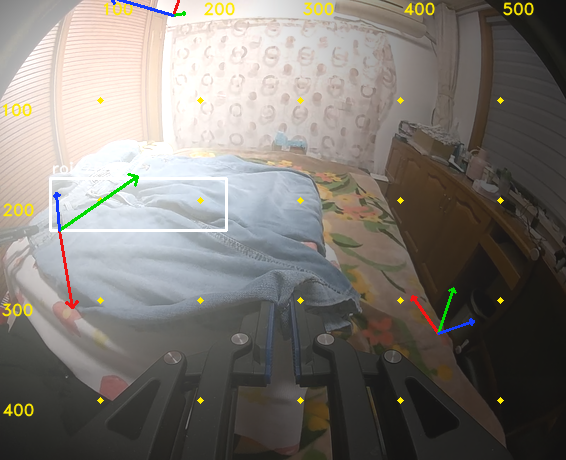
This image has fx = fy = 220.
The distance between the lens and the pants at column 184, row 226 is 29.3 centimeters.
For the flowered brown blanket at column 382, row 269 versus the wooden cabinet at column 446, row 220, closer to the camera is the flowered brown blanket.
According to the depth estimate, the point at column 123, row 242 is 27.0 centimeters from the camera.
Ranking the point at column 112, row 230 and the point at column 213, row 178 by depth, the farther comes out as the point at column 213, row 178.
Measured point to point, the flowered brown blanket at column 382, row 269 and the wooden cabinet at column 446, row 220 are 75.7 centimeters apart.
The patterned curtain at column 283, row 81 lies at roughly 165.8 centimeters from the camera.
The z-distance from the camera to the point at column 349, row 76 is 150.5 centimeters.
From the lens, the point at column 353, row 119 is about 174.7 centimeters away.
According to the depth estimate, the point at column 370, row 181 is 131.5 centimeters from the camera.
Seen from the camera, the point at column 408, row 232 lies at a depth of 141.9 centimeters.
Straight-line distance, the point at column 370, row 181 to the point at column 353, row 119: 86.1 centimeters.
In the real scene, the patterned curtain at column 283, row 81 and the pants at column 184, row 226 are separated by 201.0 centimeters, point to point.
